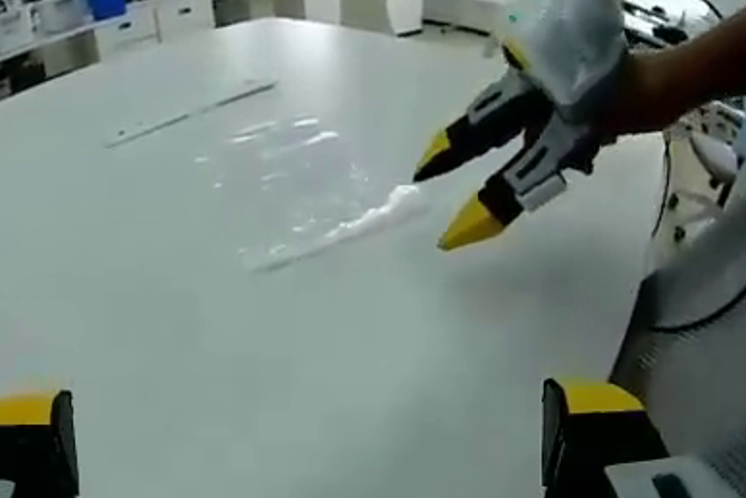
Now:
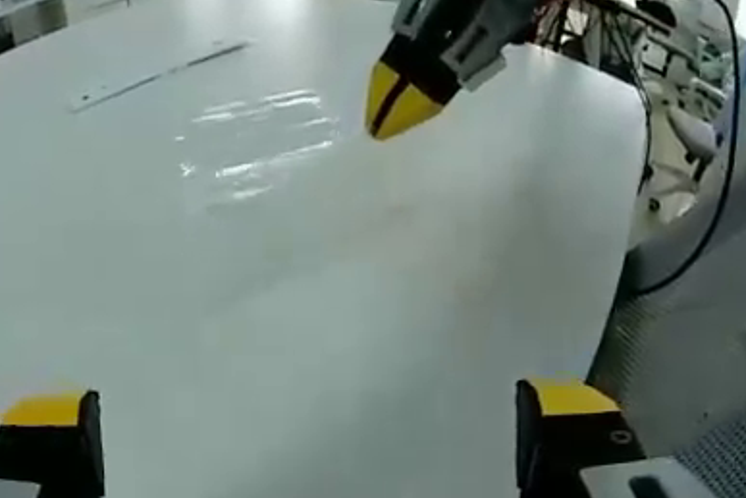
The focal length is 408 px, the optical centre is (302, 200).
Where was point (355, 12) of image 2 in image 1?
[382, 52]
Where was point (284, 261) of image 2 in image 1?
[312, 296]
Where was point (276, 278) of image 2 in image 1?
[304, 312]
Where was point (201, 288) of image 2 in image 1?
[231, 320]
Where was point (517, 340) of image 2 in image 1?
[535, 371]
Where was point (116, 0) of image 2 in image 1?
[147, 37]
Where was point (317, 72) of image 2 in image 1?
[346, 112]
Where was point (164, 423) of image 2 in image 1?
[192, 445]
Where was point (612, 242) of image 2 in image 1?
[629, 270]
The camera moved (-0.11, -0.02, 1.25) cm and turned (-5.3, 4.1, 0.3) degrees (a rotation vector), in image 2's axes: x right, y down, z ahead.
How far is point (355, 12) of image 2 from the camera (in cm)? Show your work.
In image 1: (382, 52)
Lens distortion: too large to triangulate
Estimated depth ~ 78.6 cm
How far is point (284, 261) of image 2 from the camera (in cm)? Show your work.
In image 1: (312, 296)
Lens distortion: small
Corrected for the turn = (312, 296) rotated by (5.3, -4.1, -0.3) degrees = (283, 257)
Shift in y = 257 - 261 = -4 px, too small to triangulate
Estimated depth ~ 26.7 cm
